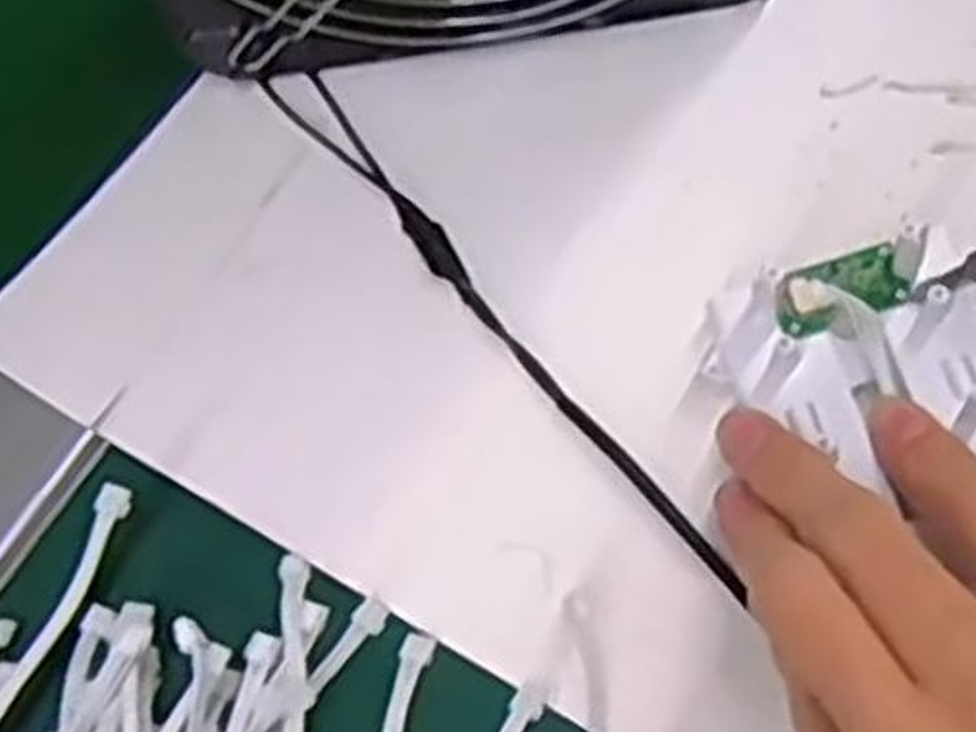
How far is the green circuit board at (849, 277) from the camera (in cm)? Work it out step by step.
Edge pixels: (777, 317), (913, 271)
True span ≈ 3.2 cm
Apparent span = √((913 − 777)² + (317 − 271)²) = 144 px
Focal length ≈ 1380 px
Depth = focal length × true span ÷ apparent span = 1380 × 3.2 ÷ 144 = 30.7 cm
